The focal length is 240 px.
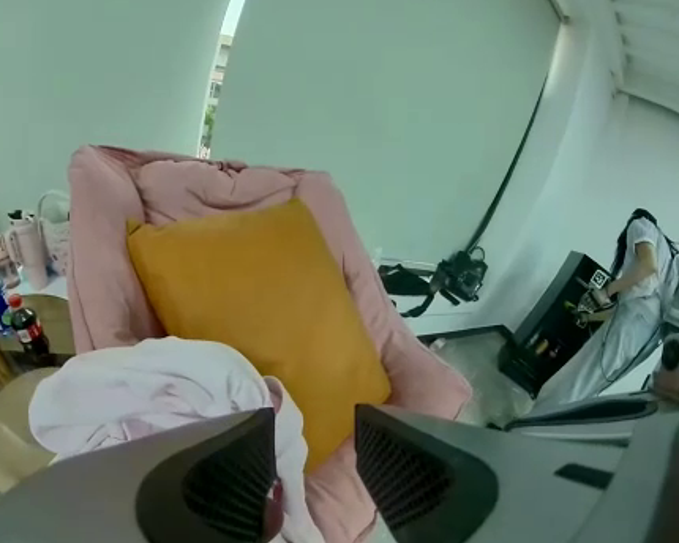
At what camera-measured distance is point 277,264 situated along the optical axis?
39.7cm

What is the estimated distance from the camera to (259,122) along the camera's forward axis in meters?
0.69

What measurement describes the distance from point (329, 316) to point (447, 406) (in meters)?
0.34

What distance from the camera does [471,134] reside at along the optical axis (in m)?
1.12

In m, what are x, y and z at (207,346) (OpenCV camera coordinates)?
(-0.127, 0.072, 0.202)

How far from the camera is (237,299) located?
1.086 feet

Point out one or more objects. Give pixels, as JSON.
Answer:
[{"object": "cloth", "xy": [294, 504]}, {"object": "person", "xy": [638, 275]}]

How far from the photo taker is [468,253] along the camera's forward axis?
161.2 cm

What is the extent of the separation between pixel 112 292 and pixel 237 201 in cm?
31.1

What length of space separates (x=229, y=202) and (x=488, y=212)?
167.0 centimetres

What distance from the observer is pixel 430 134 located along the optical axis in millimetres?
1009

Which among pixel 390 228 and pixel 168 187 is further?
pixel 390 228

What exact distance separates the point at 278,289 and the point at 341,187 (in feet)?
2.27

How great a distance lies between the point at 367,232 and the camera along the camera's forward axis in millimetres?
1137

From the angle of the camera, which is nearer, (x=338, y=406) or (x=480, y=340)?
(x=338, y=406)

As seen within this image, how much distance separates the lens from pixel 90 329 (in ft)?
0.66

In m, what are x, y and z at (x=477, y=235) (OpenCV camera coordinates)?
(0.972, -0.261, 1.594)

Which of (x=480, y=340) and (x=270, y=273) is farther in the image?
(x=480, y=340)
